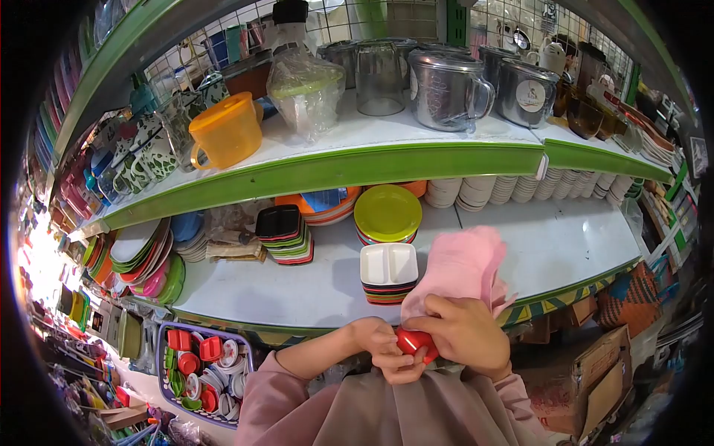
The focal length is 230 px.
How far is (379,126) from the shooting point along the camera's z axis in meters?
0.251

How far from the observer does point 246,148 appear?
0.803ft

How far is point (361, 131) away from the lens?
247 millimetres

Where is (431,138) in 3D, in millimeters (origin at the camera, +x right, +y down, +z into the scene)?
(70, -93, 227)

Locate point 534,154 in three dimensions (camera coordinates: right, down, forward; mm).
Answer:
(208, -87, 216)

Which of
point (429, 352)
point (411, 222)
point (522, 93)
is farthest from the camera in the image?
point (411, 222)

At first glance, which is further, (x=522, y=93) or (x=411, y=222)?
(x=411, y=222)

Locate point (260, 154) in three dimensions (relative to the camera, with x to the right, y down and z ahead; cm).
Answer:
(-12.7, -8.4, 24.5)

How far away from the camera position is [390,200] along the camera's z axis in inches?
19.27

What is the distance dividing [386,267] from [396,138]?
0.229 meters

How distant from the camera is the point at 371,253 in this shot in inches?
16.04

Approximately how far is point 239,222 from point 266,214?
86mm

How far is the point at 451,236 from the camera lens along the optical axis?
33.8 cm

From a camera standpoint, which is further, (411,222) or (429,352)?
(411,222)

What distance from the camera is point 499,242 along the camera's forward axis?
32.6 centimetres

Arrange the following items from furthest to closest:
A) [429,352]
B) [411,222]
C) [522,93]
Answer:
[411,222], [429,352], [522,93]

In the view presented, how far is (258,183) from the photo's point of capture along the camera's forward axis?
244 mm

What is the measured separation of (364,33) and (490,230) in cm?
50.3

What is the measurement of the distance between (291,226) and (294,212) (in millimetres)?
32

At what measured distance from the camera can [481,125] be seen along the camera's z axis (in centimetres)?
24.1

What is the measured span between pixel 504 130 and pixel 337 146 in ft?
0.685

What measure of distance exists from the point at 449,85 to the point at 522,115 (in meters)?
0.127
